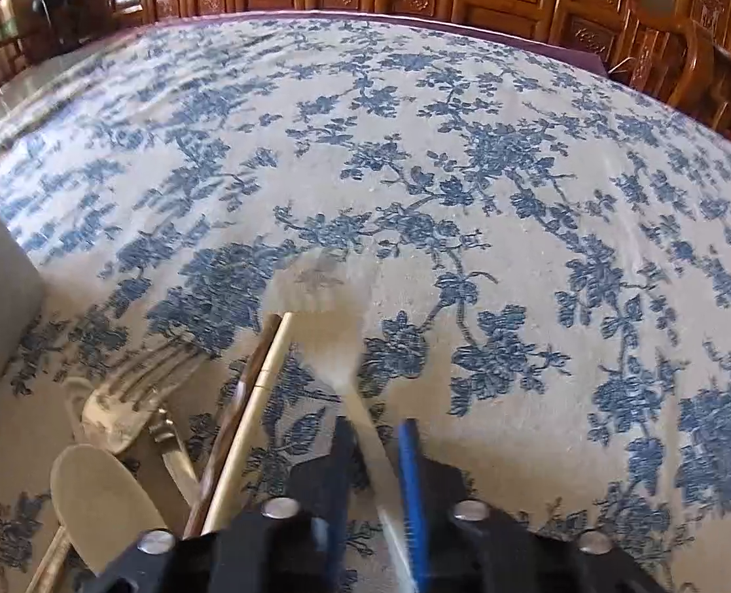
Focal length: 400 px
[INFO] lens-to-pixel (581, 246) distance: 0.188m
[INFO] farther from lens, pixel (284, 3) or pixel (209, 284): pixel (284, 3)
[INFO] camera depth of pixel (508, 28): 0.859m
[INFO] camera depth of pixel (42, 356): 0.143m
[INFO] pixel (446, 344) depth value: 0.150m
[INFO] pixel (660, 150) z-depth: 0.279m
